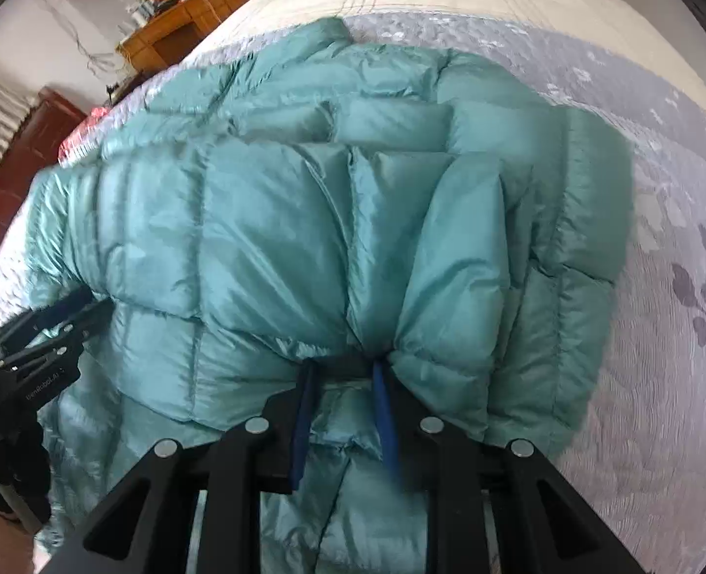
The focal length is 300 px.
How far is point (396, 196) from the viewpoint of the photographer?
0.318 ft

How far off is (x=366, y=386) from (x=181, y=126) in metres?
0.205

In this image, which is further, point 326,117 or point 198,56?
point 198,56

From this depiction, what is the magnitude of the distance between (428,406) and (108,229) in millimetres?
179

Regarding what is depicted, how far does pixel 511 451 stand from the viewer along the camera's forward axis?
0.202 feet

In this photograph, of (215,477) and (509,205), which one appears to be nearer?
(215,477)

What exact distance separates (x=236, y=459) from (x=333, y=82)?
177 millimetres

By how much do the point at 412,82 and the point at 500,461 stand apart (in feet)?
0.558

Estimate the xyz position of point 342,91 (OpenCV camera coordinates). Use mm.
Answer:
(-5, -107, 140)

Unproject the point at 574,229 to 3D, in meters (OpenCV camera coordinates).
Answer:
(0.085, -0.023, 0.092)

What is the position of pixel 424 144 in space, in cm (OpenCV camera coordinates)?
(3.1, -6.0, 11.5)

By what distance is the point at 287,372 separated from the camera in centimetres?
10.7

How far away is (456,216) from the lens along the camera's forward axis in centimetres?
9.2

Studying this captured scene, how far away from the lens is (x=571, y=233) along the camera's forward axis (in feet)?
0.303

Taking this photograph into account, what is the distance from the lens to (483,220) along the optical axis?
87 mm

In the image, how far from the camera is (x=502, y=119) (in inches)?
4.11

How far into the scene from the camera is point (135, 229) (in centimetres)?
11.9

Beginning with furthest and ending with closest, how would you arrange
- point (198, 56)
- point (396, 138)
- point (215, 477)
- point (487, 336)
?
point (198, 56)
point (396, 138)
point (487, 336)
point (215, 477)

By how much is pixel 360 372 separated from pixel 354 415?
0.017 meters

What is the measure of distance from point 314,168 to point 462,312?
0.225ft

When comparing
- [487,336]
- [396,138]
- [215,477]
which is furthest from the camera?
[396,138]

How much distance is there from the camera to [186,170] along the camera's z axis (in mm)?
110
